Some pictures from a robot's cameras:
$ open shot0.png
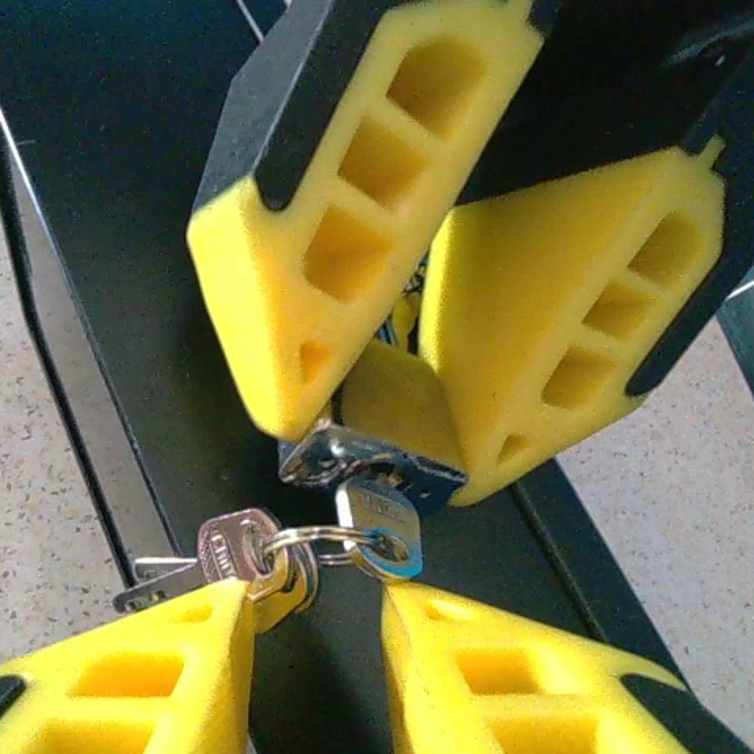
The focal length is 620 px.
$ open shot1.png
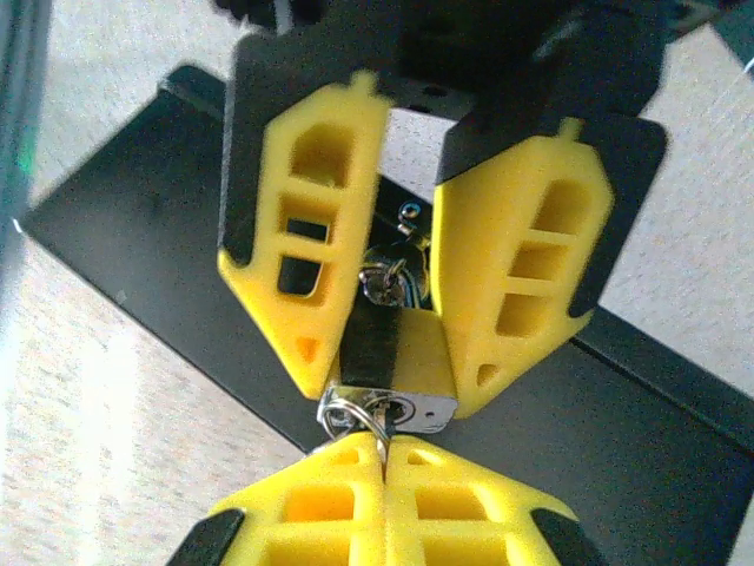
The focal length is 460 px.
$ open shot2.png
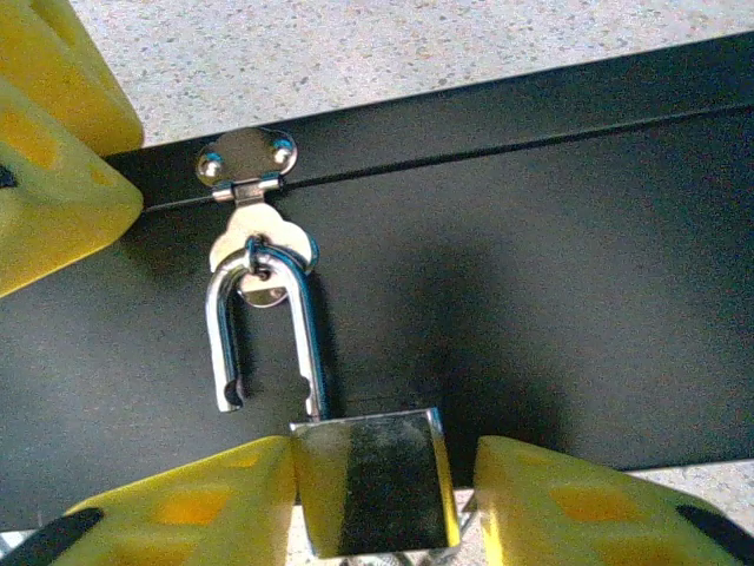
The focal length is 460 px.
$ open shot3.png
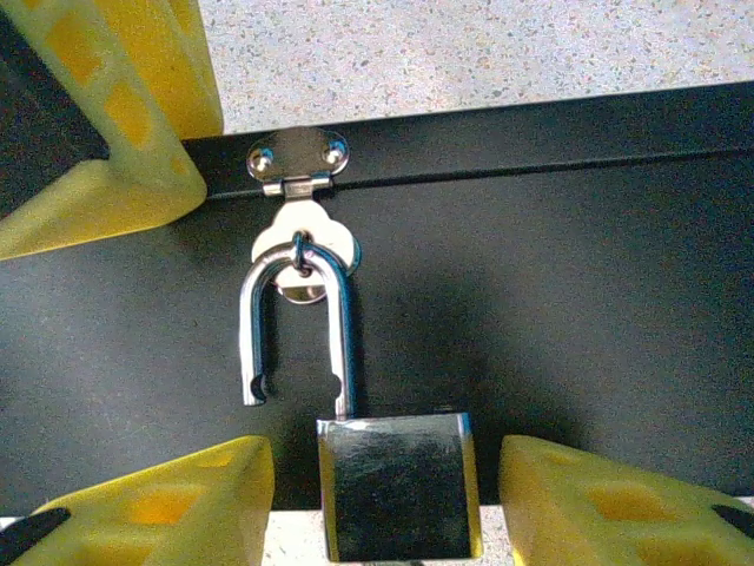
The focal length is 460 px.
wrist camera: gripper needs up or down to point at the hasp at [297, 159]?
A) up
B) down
A
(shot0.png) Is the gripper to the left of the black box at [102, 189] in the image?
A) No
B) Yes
A
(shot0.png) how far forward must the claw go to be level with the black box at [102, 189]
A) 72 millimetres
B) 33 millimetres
A
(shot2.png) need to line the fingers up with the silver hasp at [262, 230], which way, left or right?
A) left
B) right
A
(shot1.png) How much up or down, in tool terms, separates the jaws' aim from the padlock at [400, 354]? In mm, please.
12 millimetres up.
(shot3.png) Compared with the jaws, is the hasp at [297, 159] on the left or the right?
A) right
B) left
B
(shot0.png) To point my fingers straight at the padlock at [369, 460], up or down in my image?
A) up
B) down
A
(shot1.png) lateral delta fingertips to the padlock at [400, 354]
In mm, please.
4 millimetres to the right.
